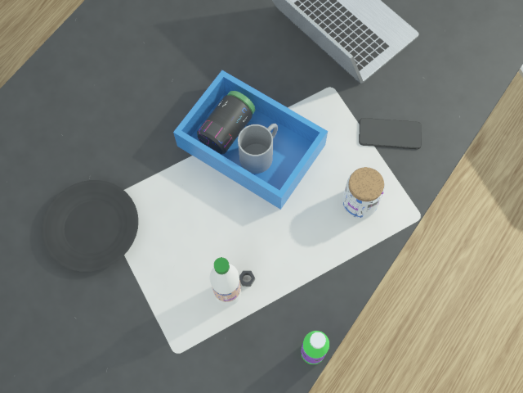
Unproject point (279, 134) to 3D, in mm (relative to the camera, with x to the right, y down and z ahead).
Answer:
(43, -151, 1654)

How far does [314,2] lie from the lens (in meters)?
1.784

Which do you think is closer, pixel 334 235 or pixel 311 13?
pixel 334 235

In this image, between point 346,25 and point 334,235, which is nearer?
point 334,235

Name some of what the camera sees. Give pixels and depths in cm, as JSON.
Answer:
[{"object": "jar", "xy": [363, 192], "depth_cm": 147.3}, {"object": "laptop", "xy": [352, 30], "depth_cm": 175.2}]

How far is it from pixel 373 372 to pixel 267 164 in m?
1.030

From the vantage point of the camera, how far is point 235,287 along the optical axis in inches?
54.89

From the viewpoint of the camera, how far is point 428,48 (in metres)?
1.744

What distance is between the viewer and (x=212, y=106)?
1.673 m

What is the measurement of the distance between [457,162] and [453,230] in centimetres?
89.5

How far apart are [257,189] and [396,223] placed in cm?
33.2

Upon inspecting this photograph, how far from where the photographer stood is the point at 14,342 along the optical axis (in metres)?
1.480

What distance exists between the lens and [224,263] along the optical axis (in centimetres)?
130.2

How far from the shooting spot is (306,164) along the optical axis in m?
1.572

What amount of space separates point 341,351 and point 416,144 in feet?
3.106

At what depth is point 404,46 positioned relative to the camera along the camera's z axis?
5.687 feet

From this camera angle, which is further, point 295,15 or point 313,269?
point 295,15

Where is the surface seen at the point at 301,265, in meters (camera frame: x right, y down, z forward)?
(0.092, 0.157, 1.537)
